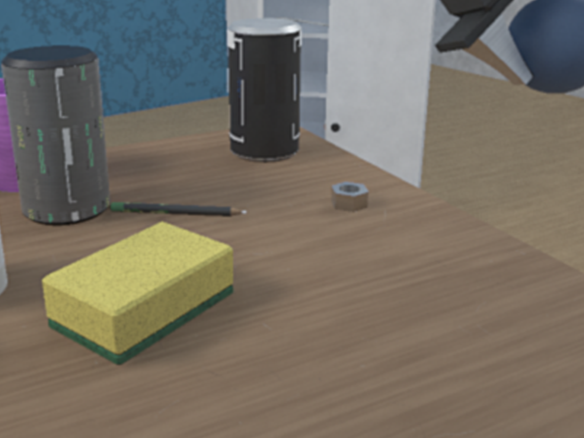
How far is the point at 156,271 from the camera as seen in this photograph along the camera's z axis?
14.84 inches

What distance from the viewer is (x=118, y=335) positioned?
0.345 metres

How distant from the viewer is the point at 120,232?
19.43 inches

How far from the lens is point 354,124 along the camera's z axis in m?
1.928

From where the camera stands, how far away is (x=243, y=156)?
0.629 m

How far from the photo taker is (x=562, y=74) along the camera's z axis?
0.374 metres

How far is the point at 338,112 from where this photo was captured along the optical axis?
75.63 inches

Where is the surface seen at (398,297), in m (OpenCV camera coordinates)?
(0.063, 0.046, 0.419)

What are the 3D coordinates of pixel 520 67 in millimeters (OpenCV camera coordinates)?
(123, -82, 375)

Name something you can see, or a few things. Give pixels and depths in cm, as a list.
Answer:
- nut [350, 197]: 52.8 cm
- ball [562, 41]: 36.5 cm
- pen [174, 208]: 51.8 cm

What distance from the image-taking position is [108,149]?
66.0 cm
